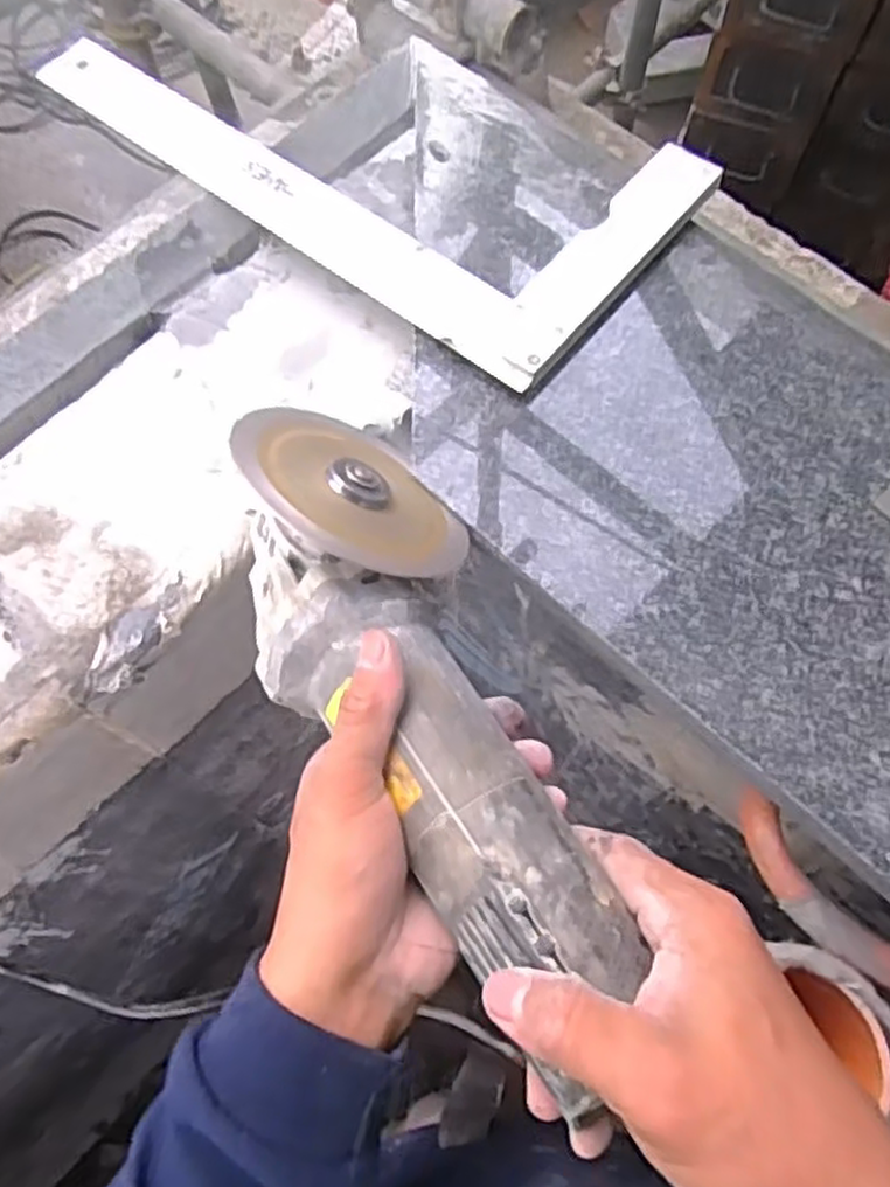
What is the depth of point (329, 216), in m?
0.46
